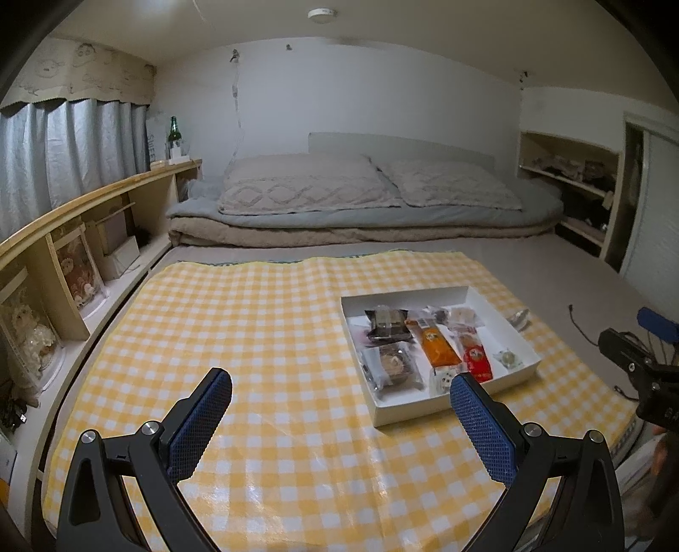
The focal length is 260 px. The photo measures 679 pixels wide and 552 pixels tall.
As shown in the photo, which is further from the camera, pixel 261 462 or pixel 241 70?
pixel 241 70

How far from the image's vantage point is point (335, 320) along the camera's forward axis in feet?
1.85

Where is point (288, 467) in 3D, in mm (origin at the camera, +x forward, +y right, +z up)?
(293, -61, -236)

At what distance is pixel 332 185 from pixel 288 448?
926mm

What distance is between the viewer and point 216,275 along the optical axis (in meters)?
0.72

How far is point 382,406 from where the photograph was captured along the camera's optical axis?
1.037 feet

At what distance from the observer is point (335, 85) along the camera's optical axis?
110.0 cm

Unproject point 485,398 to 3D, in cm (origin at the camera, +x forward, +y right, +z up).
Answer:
(8.4, 5.7, -4.1)

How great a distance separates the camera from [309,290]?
65.6 centimetres

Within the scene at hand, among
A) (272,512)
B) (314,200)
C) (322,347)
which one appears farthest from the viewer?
(314,200)

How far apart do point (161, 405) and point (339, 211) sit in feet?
2.74

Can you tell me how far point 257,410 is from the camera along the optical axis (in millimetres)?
373

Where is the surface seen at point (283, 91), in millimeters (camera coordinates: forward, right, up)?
(1082, -266, 1012)

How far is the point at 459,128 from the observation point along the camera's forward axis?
4.273ft

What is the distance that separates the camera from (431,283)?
65.2 cm

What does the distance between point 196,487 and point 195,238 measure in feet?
3.10

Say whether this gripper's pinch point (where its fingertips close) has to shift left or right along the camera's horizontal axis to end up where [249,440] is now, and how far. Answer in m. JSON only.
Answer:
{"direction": "left", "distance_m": 0.123}

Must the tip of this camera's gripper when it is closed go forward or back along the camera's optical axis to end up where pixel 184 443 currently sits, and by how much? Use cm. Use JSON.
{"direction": "back", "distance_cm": 6.6}

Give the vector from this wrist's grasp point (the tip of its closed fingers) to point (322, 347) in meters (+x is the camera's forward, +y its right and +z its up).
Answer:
(0.366, -0.024, -0.076)

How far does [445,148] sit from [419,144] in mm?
188

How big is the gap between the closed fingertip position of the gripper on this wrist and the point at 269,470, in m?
0.27

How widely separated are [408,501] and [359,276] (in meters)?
0.55

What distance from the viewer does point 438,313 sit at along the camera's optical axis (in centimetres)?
53.9

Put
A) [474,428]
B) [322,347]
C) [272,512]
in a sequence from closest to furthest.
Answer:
1. [474,428]
2. [272,512]
3. [322,347]

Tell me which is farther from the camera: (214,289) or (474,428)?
(214,289)

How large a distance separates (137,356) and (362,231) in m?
0.81

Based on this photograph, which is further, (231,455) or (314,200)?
(314,200)
